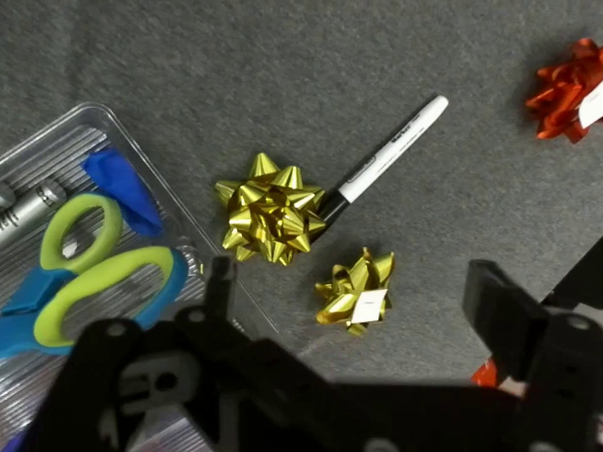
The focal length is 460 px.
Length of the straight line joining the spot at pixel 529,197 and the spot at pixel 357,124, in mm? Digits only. 164
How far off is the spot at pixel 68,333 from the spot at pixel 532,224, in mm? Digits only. 341
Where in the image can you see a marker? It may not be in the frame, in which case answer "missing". 387,157
